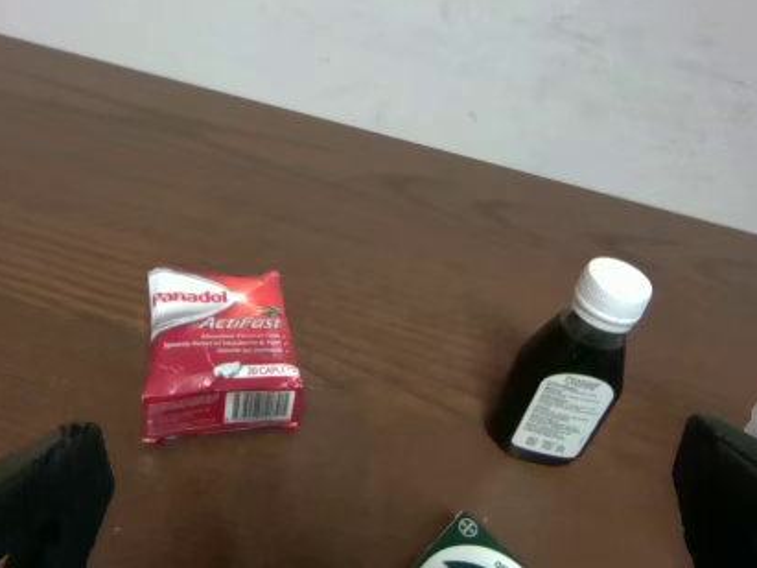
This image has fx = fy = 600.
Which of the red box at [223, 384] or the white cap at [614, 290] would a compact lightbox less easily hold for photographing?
the red box
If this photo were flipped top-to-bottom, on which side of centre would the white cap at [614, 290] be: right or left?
right
